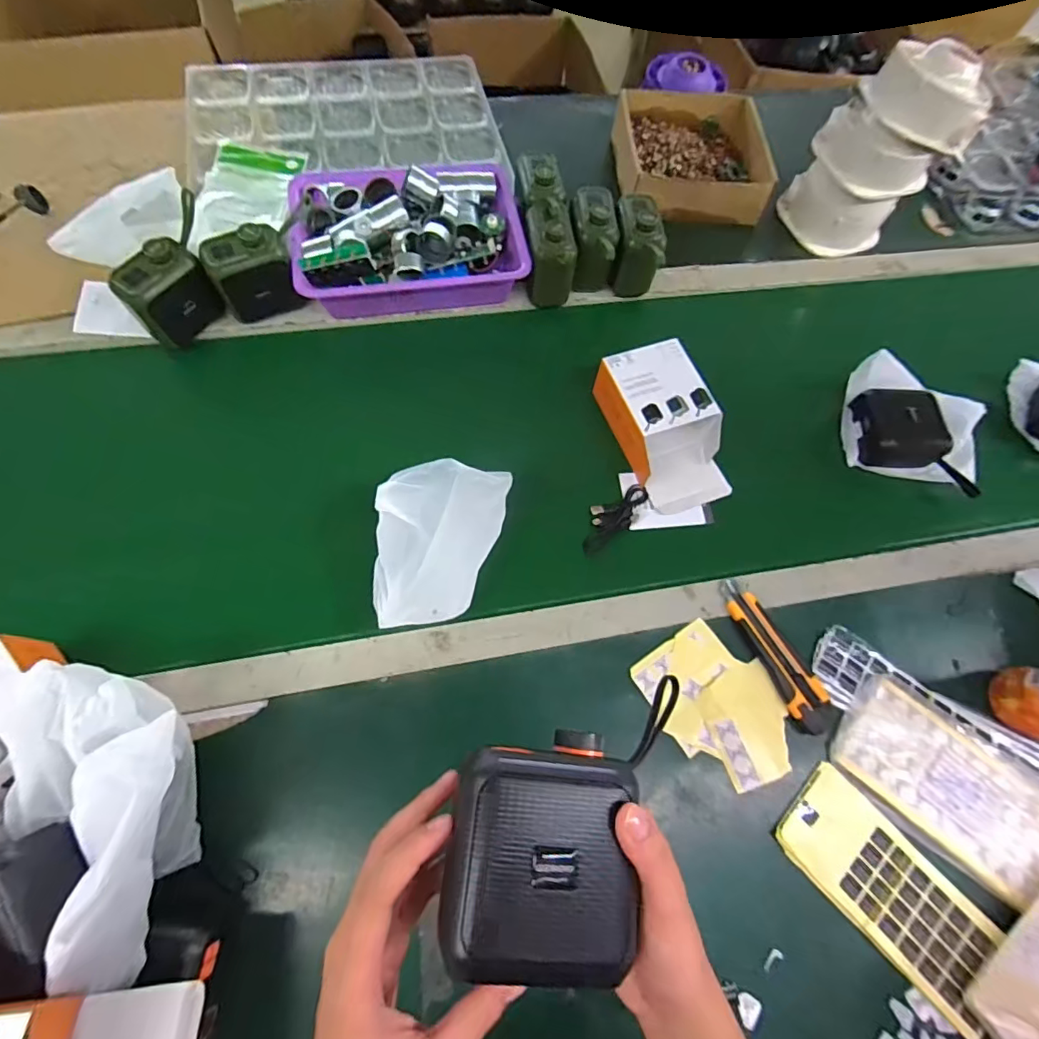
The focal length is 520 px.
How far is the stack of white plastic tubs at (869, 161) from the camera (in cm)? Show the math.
Edges: (975, 52), (796, 240)
True size parallel to the image plane ≈ 35.1 cm
Size in the image = √((975 − 796)² + (240 − 52)²) = 260 px
Distance = focal length × true size / size in the image = 520 × 35.1 / 260 = 70.2 cm
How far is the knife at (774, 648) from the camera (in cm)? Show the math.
Edges: (733, 580), (823, 732)
True size parallel to the image plane ≈ 17.9 cm
Size in the image = √((823 − 733)² + (732 − 580)²) = 177 px
Distance = focal length × true size / size in the image = 520 × 17.9 / 177 = 52.6 cm
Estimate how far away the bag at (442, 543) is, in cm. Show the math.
Edges: (443, 458), (442, 623)
True size parallel to the image plane ≈ 16.4 cm
Size in the image = √((443 − 442)² + (623 − 458)²) = 165 px
Distance = focal length × true size / size in the image = 520 × 16.4 / 165 = 51.7 cm
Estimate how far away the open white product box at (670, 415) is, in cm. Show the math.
Edges: (629, 350), (710, 503)
True size parallel to the image plane ≈ 19.9 cm
Size in the image = √((710 − 629)² + (503 − 350)²) = 173 px
Distance = focal length × true size / size in the image = 520 × 19.9 / 173 = 59.8 cm
